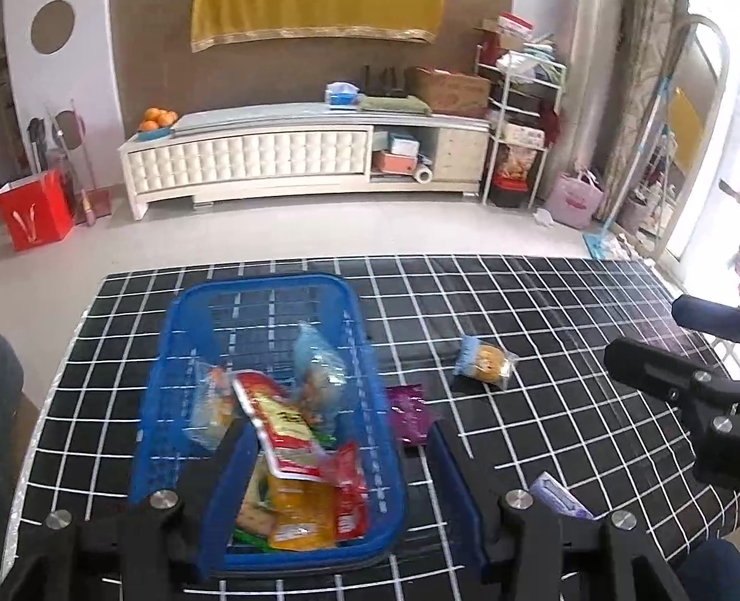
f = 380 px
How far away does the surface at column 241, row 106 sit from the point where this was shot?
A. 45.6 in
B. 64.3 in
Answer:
B. 64.3 in
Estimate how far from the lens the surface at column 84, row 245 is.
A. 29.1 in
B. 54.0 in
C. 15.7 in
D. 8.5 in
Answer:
B. 54.0 in
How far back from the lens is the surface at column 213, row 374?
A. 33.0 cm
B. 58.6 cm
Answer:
A. 33.0 cm
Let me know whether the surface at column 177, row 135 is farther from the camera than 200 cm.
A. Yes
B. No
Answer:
B. No
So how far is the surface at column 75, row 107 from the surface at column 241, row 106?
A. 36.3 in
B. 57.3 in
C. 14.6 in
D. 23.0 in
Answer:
A. 36.3 in
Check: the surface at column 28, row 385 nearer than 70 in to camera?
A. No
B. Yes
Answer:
B. Yes
